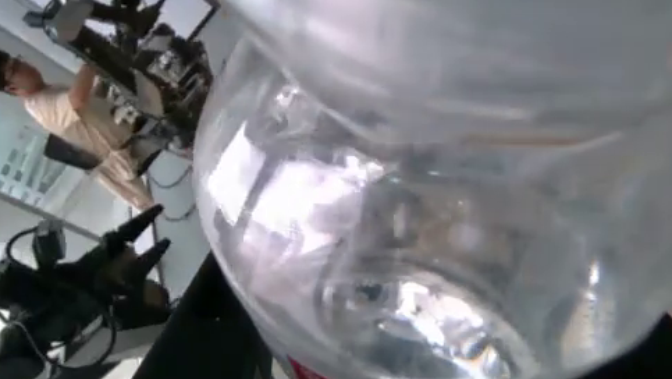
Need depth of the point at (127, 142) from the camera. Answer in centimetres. 241.0 centimetres or so.
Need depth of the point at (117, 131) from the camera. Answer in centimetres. 235.1 centimetres or so.
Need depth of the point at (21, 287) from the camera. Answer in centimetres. 43.3 centimetres or so.
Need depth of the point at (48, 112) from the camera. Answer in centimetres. 230.0 centimetres or so.
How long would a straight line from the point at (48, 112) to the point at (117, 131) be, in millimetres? 331 millimetres
